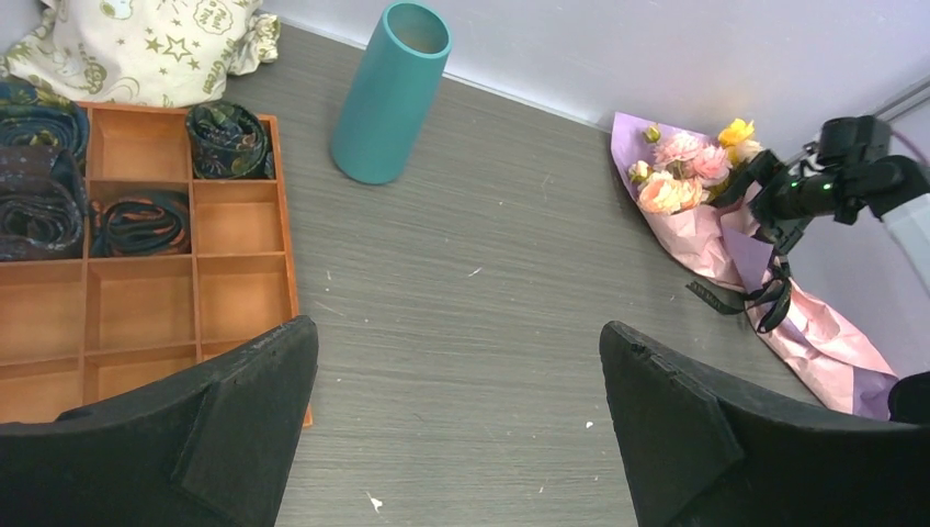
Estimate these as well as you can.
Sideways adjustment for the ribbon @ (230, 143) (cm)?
Left: 23.2 centimetres.
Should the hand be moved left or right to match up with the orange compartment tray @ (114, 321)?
Left.
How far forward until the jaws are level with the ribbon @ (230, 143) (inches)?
12.5 inches.
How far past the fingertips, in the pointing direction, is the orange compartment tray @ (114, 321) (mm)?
160 millimetres.
